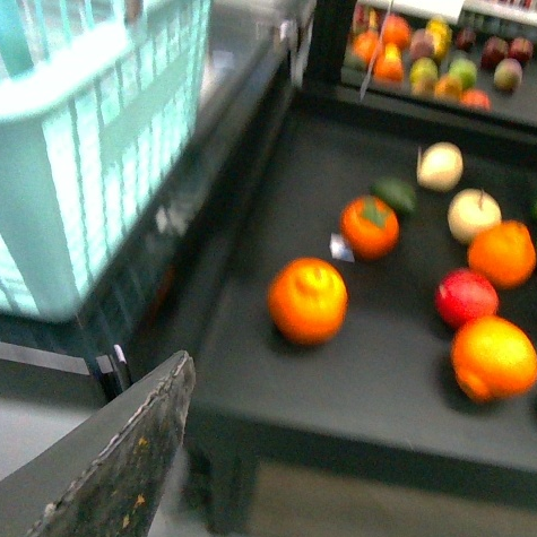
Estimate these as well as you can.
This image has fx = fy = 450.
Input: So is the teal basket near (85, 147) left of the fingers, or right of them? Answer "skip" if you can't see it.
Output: left
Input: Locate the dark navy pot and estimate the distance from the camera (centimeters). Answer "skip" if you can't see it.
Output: skip
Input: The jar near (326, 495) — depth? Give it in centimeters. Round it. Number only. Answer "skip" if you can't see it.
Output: skip
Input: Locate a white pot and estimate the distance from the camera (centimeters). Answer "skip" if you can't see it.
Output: skip
